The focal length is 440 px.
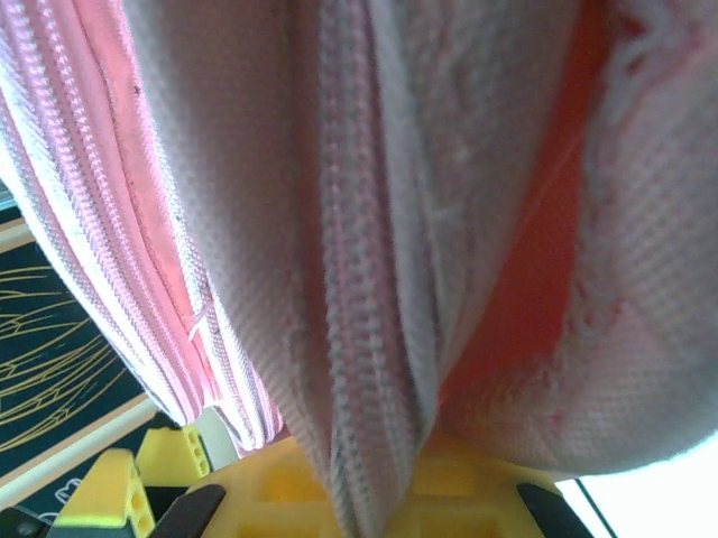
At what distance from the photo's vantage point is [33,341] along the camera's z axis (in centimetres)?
67.9

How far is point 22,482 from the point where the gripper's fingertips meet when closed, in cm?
76.4

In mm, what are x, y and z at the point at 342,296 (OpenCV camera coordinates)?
(-2, 3, 57)

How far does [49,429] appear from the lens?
0.656m

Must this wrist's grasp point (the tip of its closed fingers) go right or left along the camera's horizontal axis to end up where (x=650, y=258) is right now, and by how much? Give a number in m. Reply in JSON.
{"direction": "right", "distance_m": 0.033}

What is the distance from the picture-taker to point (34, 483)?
2.069 ft

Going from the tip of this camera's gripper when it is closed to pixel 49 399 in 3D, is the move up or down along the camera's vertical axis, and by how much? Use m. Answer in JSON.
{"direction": "down", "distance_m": 0.157}

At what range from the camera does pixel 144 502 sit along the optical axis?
0.242m

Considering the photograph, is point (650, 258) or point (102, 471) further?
point (102, 471)

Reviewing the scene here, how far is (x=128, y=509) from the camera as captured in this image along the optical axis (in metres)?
0.226

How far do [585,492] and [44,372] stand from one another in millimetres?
755

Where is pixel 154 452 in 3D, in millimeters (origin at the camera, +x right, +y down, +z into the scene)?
(-147, 128, 316)

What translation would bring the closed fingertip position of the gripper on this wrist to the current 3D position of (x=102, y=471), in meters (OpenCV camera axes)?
(-0.141, 0.073, 0.144)

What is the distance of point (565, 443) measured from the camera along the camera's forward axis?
64mm

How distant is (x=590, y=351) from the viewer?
2.40 inches

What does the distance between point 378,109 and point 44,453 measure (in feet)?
2.640

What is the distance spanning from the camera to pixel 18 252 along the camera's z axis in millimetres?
706

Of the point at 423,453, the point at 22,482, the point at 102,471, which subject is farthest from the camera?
the point at 22,482

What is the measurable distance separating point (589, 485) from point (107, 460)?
0.809 ft

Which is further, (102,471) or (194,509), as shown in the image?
(102,471)

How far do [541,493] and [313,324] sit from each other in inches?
1.50

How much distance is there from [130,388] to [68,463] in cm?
12.9

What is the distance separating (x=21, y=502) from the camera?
2.031ft

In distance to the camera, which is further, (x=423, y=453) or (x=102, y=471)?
(x=102, y=471)

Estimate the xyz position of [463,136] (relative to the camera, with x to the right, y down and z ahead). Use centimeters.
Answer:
(1.2, -1.6, 5.0)

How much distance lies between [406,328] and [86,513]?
0.244 meters

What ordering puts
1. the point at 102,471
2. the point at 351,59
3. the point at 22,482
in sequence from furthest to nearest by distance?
the point at 22,482 > the point at 102,471 > the point at 351,59
